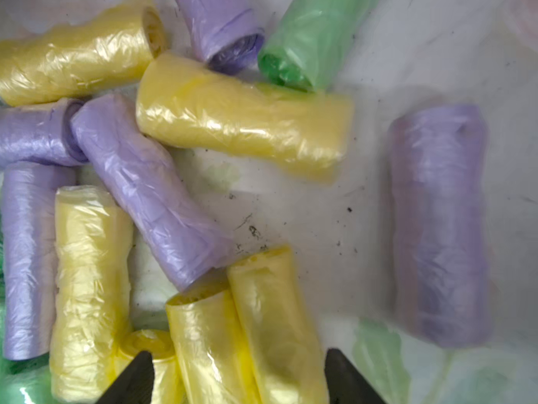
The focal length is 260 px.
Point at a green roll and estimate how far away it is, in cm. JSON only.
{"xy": [302, 54], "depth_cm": 11.6}
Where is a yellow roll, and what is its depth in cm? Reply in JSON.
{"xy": [79, 60], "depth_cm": 13.7}
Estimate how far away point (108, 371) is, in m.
0.143
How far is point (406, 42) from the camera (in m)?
0.140
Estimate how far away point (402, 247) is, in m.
0.126
